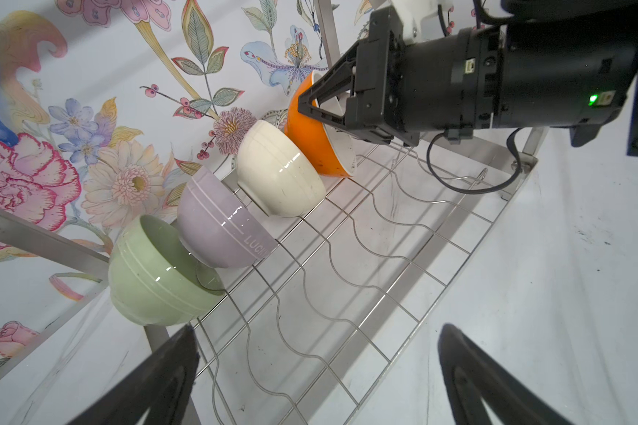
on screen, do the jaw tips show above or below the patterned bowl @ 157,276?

below

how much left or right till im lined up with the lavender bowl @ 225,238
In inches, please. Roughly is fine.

left 3 inches

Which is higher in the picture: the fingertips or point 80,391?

the fingertips

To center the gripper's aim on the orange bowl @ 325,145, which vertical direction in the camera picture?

up

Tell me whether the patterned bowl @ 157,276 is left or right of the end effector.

left

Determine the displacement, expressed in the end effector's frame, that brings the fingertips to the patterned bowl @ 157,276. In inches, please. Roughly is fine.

left 5 inches, then down 2 inches, then forward 4 inches

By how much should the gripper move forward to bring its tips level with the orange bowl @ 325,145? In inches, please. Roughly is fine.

7 inches

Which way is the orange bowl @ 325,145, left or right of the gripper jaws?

right

